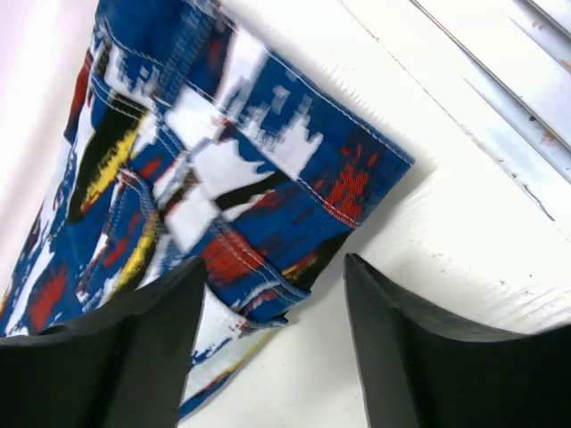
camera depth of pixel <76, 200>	0.25 metres.
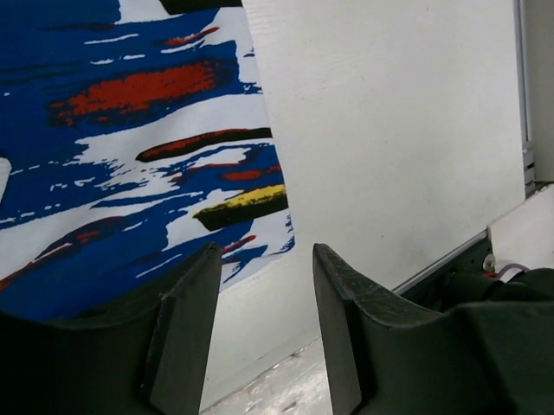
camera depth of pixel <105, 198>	0.23 metres.
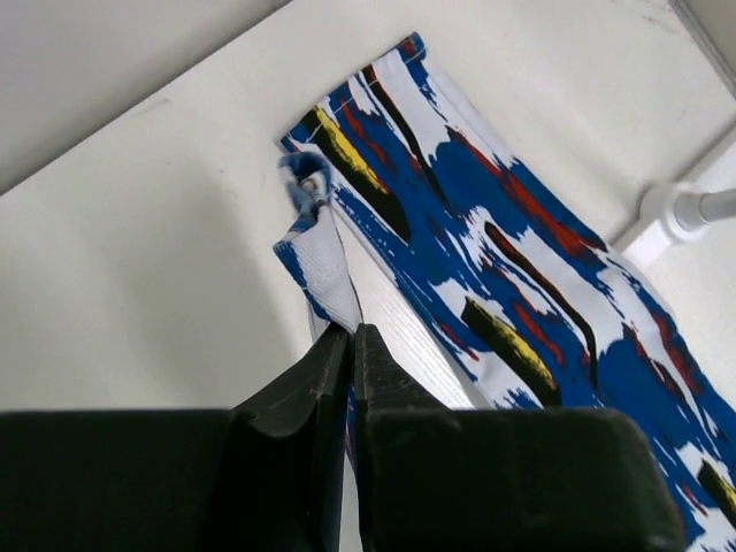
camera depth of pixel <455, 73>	0.38 metres.
